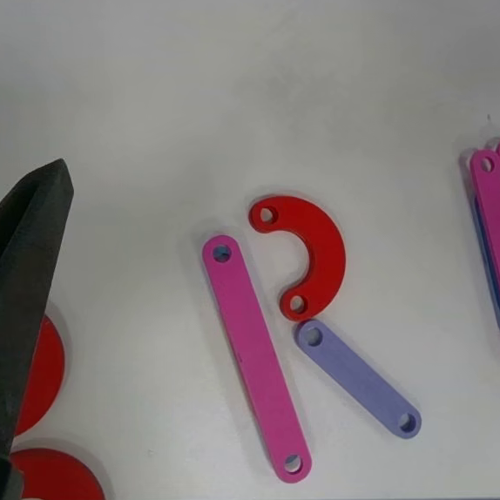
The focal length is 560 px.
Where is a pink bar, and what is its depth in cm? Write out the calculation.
Pixel: (238, 303)
Endpoints: (215, 237), (297, 480)
Size in pixels = sqrt((297 - 215)^2 + (480 - 237)^2) = 256 px
Real size: about 13.2 cm
Depth = focal length * real size / size in pixels = 560 * 13.2 / 256 = 28.9 cm
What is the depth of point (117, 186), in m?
0.296
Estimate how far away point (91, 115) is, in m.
0.300
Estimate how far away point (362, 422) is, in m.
0.305
